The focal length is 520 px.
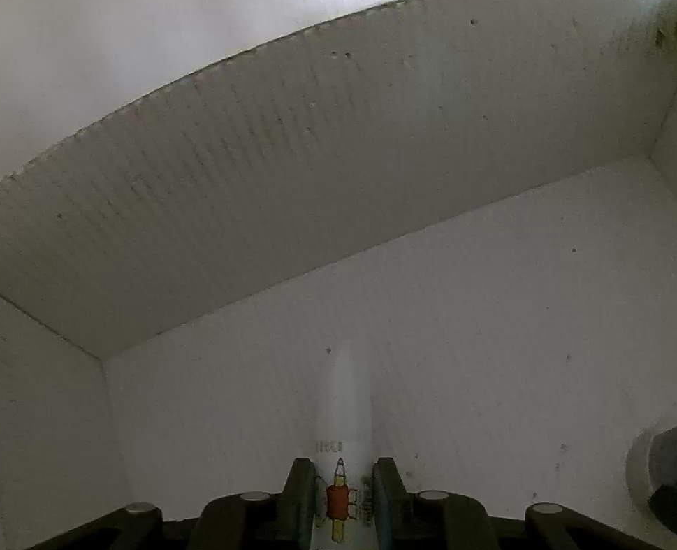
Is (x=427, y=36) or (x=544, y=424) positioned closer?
(x=427, y=36)

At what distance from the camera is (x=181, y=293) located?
18.1 cm

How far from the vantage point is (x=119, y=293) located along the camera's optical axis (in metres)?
0.167

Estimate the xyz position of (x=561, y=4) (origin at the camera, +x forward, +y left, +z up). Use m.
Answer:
(0.123, -0.061, 0.078)

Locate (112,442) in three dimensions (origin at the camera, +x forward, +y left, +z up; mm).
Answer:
(178, 87, -61)

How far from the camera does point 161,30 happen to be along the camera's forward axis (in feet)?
2.624

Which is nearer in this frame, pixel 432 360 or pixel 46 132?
pixel 432 360

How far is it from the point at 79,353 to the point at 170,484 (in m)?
0.061

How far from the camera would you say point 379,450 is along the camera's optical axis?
16.9 centimetres

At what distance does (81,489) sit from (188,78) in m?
0.125

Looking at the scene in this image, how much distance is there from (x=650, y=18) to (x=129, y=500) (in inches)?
9.69

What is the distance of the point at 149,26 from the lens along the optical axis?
0.781m

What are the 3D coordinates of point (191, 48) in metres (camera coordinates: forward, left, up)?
(0.862, 0.263, 0.417)

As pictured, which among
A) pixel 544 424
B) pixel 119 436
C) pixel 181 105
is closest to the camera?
pixel 181 105

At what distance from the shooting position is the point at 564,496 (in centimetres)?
15.0

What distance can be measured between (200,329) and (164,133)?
0.098 metres

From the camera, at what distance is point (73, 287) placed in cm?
15.3

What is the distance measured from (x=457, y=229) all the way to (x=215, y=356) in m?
0.105

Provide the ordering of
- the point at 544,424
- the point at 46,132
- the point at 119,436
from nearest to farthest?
the point at 544,424
the point at 119,436
the point at 46,132

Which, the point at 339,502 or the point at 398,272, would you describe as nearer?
the point at 339,502

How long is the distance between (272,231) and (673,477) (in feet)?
0.480

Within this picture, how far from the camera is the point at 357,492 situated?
0.124 m

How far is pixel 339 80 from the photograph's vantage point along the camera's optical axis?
0.124m
